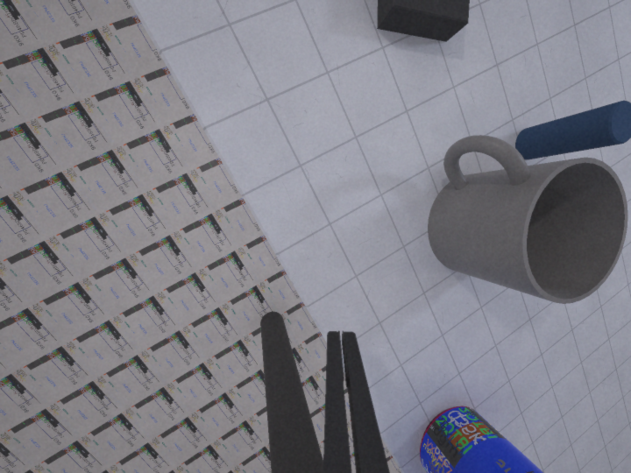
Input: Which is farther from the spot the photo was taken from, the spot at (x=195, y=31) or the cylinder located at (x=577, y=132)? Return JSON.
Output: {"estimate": "cylinder located at (x=577, y=132)"}
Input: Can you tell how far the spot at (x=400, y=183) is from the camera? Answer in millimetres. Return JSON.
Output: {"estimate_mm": 196}
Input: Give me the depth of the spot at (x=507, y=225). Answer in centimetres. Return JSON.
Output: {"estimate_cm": 14.2}
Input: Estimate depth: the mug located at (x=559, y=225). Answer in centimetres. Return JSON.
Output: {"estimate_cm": 18.7}
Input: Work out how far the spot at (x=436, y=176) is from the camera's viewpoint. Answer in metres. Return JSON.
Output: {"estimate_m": 0.203}
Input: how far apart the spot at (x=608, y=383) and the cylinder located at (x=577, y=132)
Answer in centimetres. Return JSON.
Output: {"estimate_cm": 32.5}
